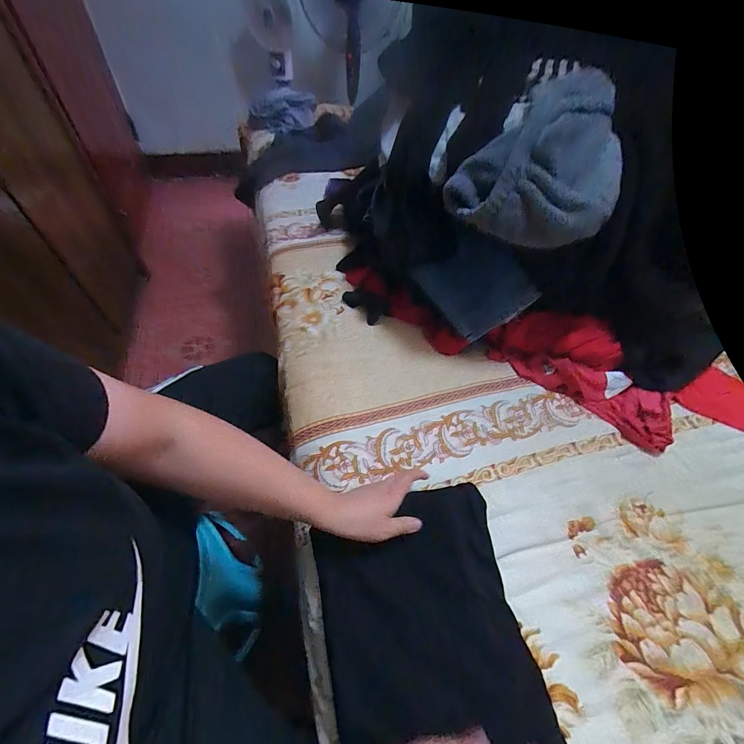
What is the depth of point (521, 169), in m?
0.434
